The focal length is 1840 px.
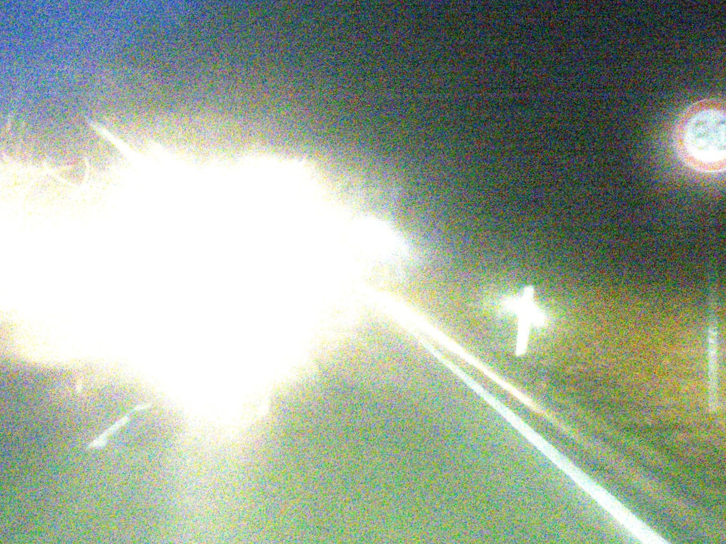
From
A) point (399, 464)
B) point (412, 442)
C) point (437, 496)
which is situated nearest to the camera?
point (437, 496)

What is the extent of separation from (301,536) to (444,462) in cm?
376

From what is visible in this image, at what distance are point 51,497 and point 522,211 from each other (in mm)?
5135

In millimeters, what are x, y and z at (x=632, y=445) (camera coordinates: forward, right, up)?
(13701, 2009, -1286)

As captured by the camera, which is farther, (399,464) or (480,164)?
(480,164)

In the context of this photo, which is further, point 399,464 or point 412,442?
point 412,442

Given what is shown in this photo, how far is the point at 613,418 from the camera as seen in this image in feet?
49.5

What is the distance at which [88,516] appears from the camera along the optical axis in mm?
10433

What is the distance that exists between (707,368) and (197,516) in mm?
8251

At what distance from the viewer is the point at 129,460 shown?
13.4m

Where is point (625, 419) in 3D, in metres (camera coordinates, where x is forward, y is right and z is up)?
(15.21, 2.17, -1.21)

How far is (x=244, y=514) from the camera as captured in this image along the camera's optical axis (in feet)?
34.8

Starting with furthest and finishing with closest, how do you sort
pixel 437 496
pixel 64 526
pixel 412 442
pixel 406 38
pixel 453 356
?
pixel 406 38 → pixel 453 356 → pixel 412 442 → pixel 437 496 → pixel 64 526

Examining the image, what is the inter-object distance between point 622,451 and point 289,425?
10.3 ft

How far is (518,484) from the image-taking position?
39.2 feet

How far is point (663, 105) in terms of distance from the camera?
14.8 m

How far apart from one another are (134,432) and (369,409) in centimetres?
299

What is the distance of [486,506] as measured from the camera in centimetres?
1105

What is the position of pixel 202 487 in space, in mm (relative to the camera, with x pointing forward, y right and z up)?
(11750, -1030, -1372)

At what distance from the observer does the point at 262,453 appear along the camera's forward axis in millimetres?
13648

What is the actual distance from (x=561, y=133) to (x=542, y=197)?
0.54 meters

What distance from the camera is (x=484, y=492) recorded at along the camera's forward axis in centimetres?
1153

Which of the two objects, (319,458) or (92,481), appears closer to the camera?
(92,481)
